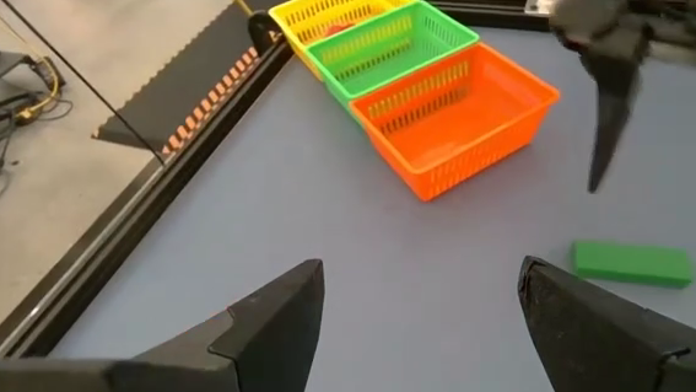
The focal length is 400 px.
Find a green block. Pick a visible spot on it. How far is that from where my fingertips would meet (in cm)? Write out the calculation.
Where the fingertips would meet: at (422, 282), depth ≈ 11.0 cm
Green block: at (629, 263), depth ≈ 28.3 cm
Ahead = object depth − fingertip depth = 28.3 − 11.0 = 17.3 cm
Right of the fingertips ≈ 16.5 cm
Down from the fingertips ≈ 1.7 cm
Straight-line distance = √(ahead² + right² + down²) = √(17.3² + 16.5² + 1.7²) = 24.0 cm
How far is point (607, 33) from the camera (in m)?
0.205
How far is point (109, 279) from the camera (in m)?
0.344
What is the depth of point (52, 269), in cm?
141.8
